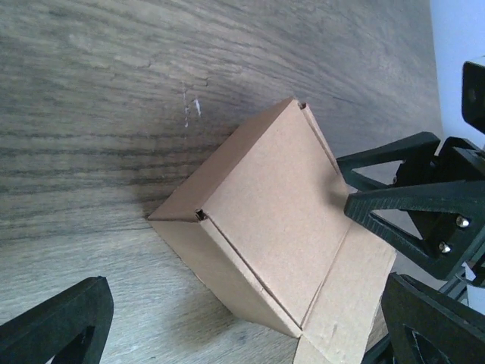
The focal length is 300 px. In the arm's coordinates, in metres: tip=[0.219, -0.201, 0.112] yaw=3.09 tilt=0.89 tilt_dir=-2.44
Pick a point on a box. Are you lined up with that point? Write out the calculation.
Box: pixel (256, 223)
Where the gripper would land if lowered straight down: (127, 261)
Error right in the picture ~ 0.046 m
Error up in the picture ~ 0.021 m
Picture right, in the arm's axes = (cos(yaw), sin(yaw)) = (cos(3.09), sin(3.09)) = (-0.999, 0.052)
Picture up, in the arm's axes = (-sin(yaw), cos(yaw)) = (-0.052, -0.999)
Move = error right * picture right + error up * picture up = 0.046 * (-0.999, 0.052) + 0.021 * (-0.052, -0.999) = (-0.047, -0.019) m
New position = tip + move = (0.219, -0.201) + (-0.047, -0.019) = (0.172, -0.220) m
Distance to move = sqrt((-0.047)**2 + (-0.019)**2) = 0.051 m
Lined up (within 0.02 m)? 0.051 >= 0.02, so no
